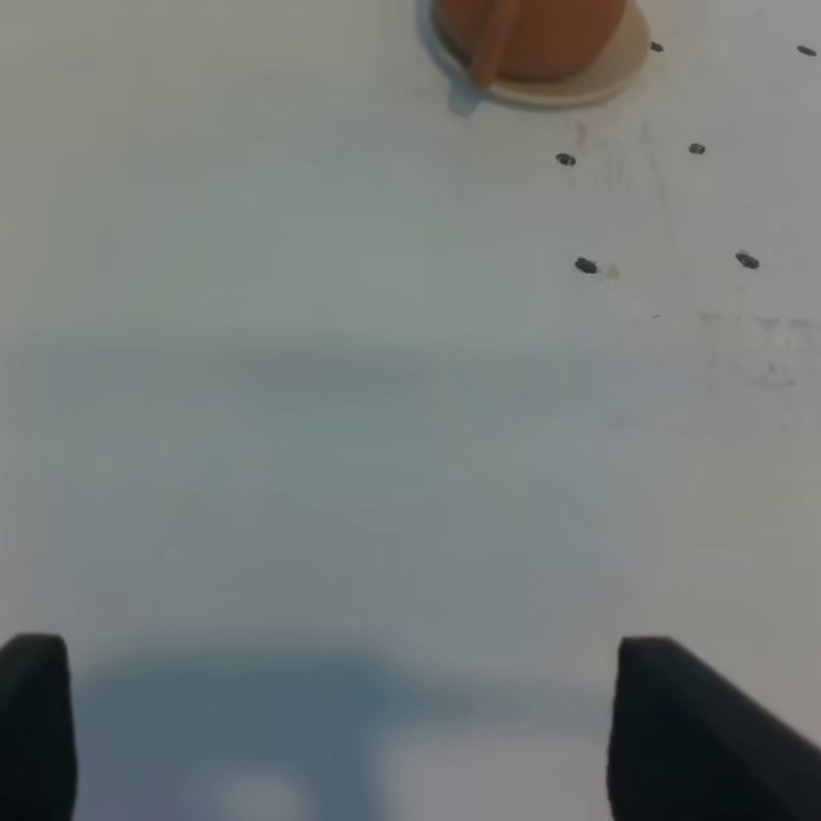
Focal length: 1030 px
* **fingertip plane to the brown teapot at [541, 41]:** 15in.
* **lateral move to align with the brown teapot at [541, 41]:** Right by 4in.
